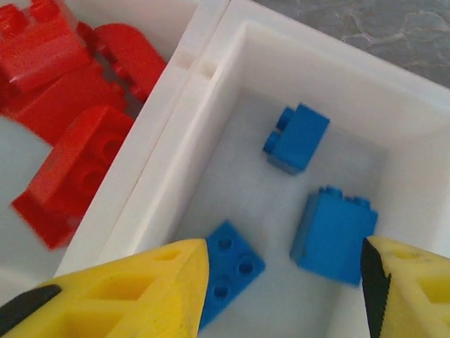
If only the left half of the picture were kept, would the blue lego near (334, 226) be cropped out? yes
Counting the blue brick near (289, 146) and the red lego near (136, 62), how many lie further left in the image than the red lego near (136, 62): none or one? none
Suppose the red lego near (136, 62) gets towed away from the blue brick near (289, 146). Which side of the red lego near (136, 62) is at the back, right or left? right
Going by the picture, should the blue lego near (334, 226) be shifted left or right to make it more off-centre? right
